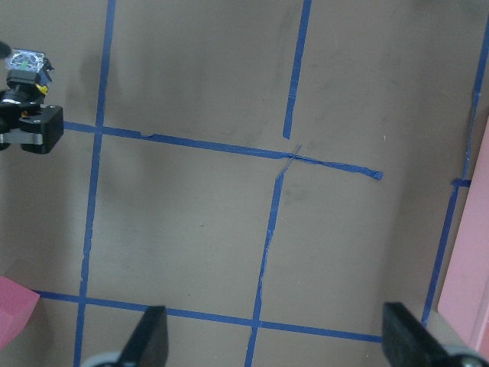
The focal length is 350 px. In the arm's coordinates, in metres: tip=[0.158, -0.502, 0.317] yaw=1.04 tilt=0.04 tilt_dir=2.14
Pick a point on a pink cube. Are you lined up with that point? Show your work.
Pink cube: pixel (17, 300)
Where the gripper would land: (253, 211)
Error right in the image: about -0.309 m
Error up in the image: about -0.108 m
Image right, in the arm's axes = (cos(yaw), sin(yaw)) = (cos(1.04), sin(1.04)) = (0.506, 0.862)
Image up, in the arm's axes = (-sin(yaw), cos(yaw)) = (-0.862, 0.506)
Move = error right * image right + error up * image up = -0.309 * (0.506, 0.862) + (-0.108) * (-0.862, 0.506) = (-0.063, -0.321) m
Target = tip + move = (0.158, -0.502) + (-0.063, -0.321) = (0.095, -0.823) m
Distance to move = sqrt((-0.063)^2 + (-0.321)^2) = 0.327 m
Lined up (within 0.02 m)? 0.327 >= 0.02, so no
